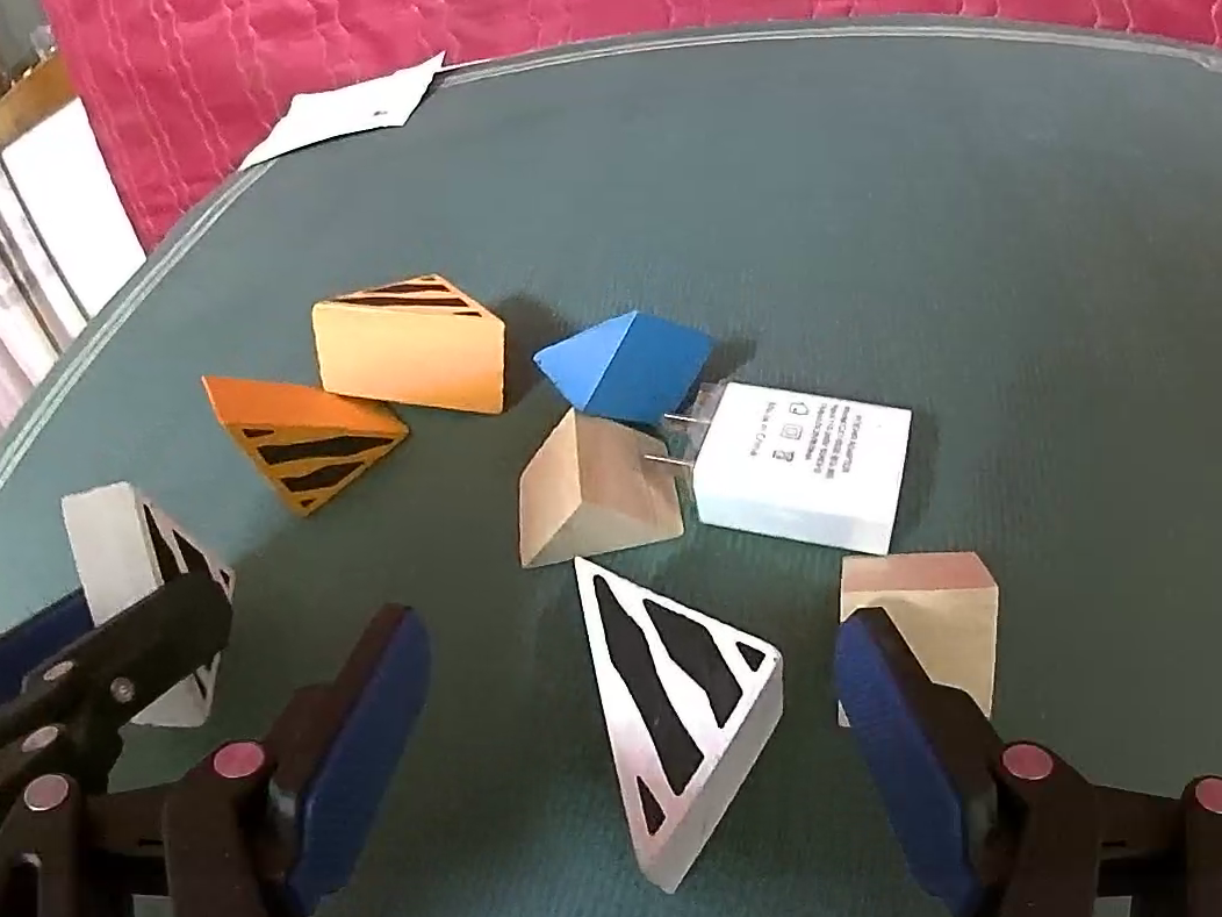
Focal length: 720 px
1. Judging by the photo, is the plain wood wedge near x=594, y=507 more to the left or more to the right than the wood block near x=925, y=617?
left
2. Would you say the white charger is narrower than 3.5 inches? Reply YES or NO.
YES
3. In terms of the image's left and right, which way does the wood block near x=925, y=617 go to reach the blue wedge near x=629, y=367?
left
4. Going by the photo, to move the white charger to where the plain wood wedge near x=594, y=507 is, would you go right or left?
left
